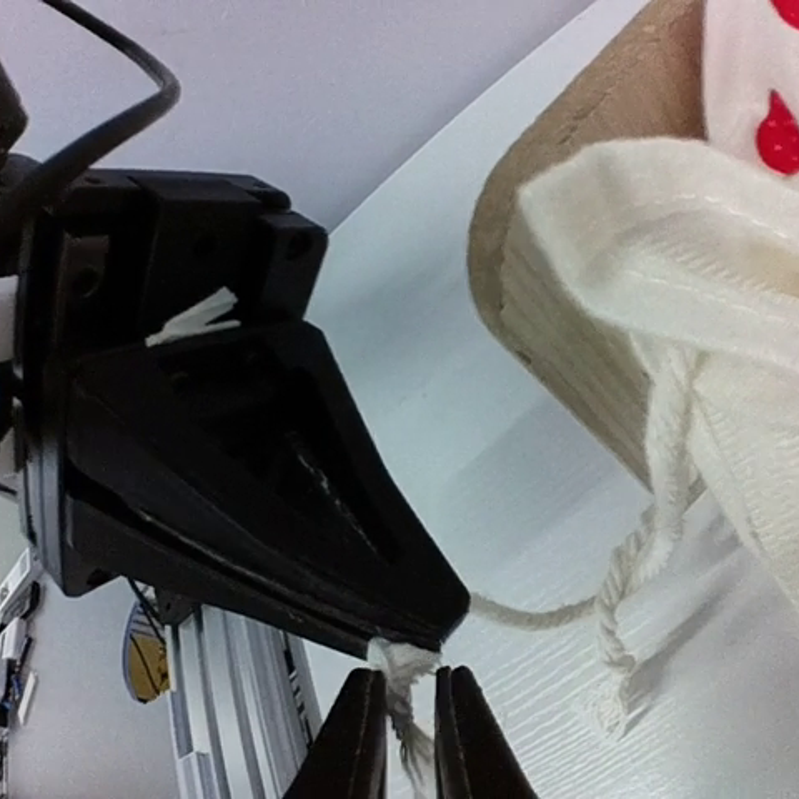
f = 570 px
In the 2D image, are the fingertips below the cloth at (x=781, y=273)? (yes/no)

yes

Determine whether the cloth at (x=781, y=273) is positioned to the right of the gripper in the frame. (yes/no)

yes

